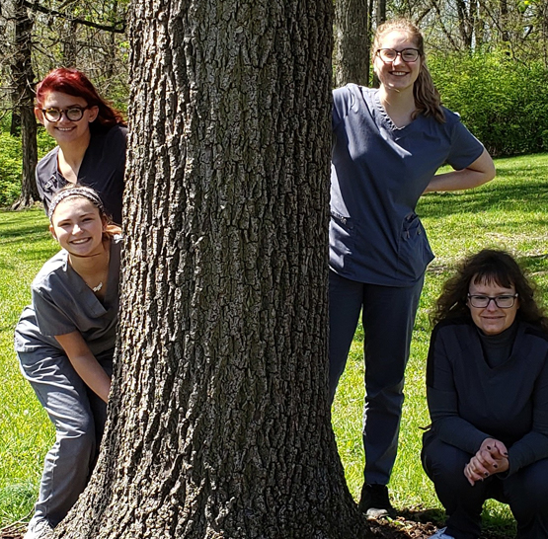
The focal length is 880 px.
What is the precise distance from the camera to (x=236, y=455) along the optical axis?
2.78 m

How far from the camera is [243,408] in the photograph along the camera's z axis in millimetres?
2771

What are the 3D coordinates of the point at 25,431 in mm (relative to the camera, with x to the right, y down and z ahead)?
(-1468, 958, 5159)

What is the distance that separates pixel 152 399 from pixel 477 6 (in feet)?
104

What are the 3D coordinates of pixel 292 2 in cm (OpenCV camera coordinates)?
(6, -82, 271)

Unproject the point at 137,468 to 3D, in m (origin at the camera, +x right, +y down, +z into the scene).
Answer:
(-0.45, 0.66, 2.87)

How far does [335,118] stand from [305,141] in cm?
76

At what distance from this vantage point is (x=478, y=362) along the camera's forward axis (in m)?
3.36

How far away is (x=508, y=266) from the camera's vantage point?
3.38 meters

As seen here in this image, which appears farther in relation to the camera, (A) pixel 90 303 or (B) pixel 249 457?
(A) pixel 90 303

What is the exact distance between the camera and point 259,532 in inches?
110

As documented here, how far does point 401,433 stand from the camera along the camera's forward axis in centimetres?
486

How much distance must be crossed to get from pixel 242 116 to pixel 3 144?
28.8 meters

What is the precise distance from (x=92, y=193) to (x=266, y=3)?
108 cm

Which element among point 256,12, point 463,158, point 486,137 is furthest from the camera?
point 486,137

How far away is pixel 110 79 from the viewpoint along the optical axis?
747 inches

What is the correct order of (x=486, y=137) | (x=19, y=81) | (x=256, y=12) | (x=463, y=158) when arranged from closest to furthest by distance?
(x=256, y=12) → (x=463, y=158) → (x=19, y=81) → (x=486, y=137)

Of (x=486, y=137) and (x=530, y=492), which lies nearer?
(x=530, y=492)

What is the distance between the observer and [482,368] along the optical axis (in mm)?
3352

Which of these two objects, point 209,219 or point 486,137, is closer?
point 209,219

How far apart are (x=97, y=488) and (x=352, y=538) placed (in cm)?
91

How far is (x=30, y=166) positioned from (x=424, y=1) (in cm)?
1681

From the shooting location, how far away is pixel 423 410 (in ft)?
17.5
